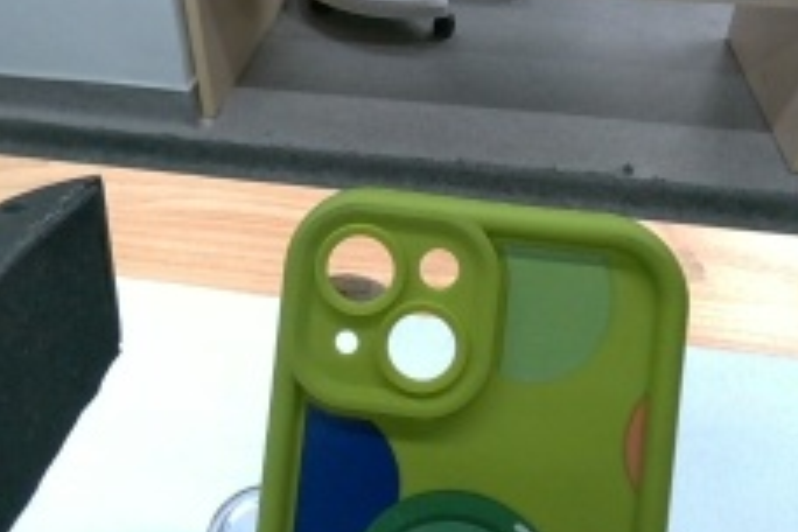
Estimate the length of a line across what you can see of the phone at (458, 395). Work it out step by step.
Actual size ~ 7.6 cm
Opposite edges: (274, 379), (675, 415)
Size in pixels = sqrt((675 - 274)**2 + (415 - 379)**2) = 403 px
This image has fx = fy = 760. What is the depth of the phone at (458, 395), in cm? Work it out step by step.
Depth = focal length * actual size / size in pixels = 760 * 7.6 / 403 = 14.3 cm
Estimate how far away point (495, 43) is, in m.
1.88
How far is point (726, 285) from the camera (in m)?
0.33
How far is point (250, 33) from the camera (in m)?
1.74
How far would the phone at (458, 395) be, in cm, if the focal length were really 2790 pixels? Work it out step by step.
Depth = focal length * actual size / size in pixels = 2790 * 7.6 / 403 = 52.6 cm
